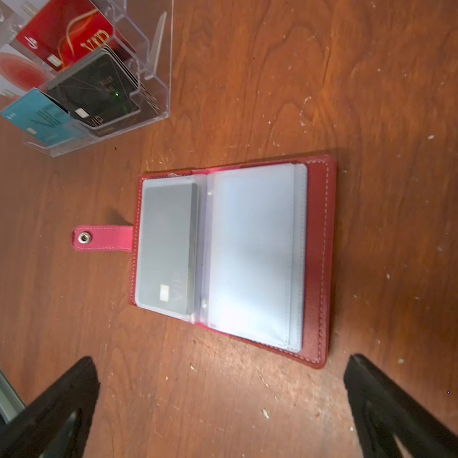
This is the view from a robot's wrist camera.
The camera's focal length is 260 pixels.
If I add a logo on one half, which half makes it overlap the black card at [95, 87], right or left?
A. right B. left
B. left
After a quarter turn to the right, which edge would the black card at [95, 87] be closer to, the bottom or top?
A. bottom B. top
B. top
